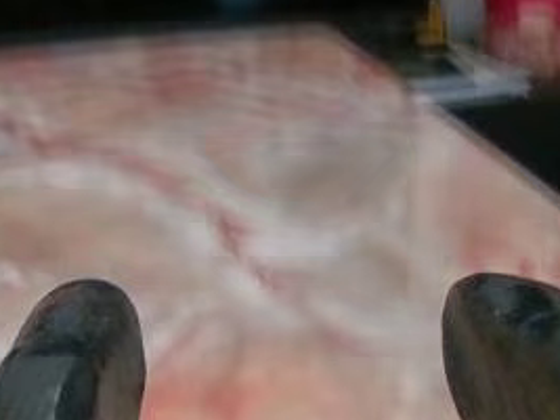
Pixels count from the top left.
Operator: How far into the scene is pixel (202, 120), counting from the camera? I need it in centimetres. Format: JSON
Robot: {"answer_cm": 68.1}
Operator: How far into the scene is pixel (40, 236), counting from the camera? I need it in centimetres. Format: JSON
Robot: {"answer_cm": 48.1}
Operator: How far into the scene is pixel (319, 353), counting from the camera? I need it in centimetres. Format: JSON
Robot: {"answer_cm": 37.0}
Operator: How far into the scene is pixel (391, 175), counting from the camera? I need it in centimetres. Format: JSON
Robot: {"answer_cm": 57.0}
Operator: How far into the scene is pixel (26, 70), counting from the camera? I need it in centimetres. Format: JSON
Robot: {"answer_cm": 85.9}
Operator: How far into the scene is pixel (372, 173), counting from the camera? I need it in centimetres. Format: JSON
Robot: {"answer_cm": 57.3}
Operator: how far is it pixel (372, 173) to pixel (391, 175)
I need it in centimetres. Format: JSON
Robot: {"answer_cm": 1.3}
